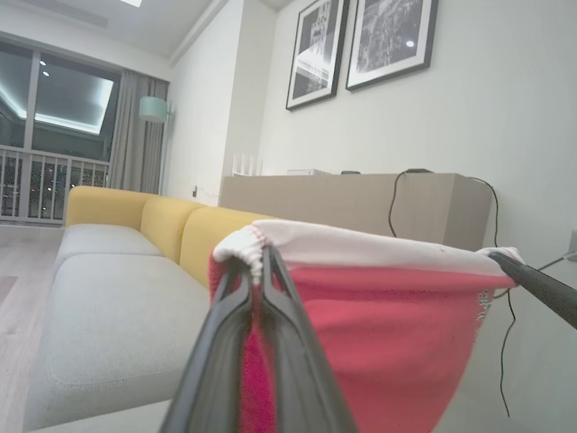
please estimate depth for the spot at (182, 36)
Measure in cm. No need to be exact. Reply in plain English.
The depth is 277 cm.

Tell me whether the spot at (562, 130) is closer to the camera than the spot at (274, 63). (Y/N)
Y

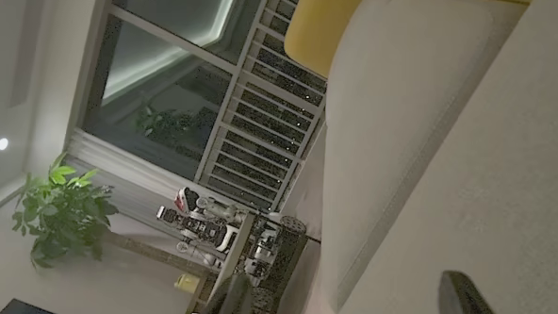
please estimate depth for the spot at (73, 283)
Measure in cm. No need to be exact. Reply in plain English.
The depth is 314 cm.

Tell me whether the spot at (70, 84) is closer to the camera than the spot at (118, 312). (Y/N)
N

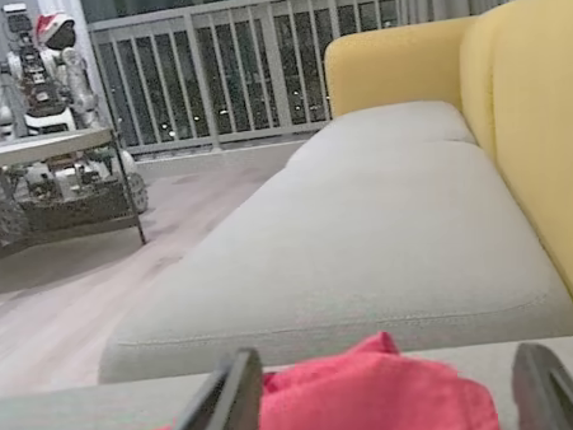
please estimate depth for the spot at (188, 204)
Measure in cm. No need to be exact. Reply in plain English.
The depth is 291 cm.

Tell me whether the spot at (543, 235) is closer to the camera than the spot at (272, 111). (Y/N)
Y

